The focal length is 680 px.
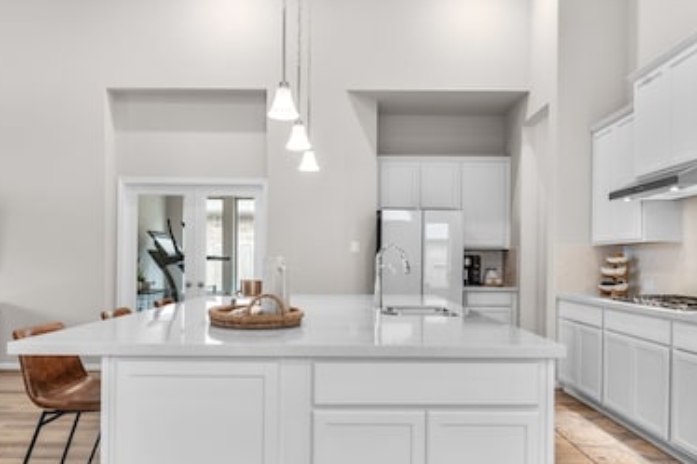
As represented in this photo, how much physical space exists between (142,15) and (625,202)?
4793 mm

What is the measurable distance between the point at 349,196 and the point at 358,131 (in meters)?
0.64

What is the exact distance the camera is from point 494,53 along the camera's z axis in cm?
668

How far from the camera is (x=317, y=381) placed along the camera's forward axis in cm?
207

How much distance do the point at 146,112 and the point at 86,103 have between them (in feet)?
1.85

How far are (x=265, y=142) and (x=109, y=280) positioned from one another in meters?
2.07

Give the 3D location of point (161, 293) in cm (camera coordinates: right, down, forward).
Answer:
(-193, 64, 700)

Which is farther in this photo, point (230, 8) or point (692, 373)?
point (230, 8)

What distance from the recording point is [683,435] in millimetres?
3463

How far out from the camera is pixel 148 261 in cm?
693

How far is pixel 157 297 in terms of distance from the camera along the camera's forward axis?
700 cm

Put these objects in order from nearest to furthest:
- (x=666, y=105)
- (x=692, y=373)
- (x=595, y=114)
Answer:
(x=692, y=373) < (x=666, y=105) < (x=595, y=114)

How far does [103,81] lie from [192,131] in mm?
952

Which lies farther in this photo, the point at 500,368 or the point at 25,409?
the point at 25,409

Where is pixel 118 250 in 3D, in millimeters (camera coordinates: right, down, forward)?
(-2300, 193, 6836)

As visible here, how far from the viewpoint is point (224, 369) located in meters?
2.08

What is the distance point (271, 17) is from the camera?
6.78m

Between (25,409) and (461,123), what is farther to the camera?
(461,123)

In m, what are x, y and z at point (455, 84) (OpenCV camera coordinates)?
(1.04, -1.42, 6.67)

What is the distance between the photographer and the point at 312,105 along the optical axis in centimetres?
668

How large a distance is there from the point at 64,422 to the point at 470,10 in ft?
16.7

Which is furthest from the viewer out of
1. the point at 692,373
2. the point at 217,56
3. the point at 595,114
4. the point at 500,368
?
the point at 217,56

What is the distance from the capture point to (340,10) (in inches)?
265
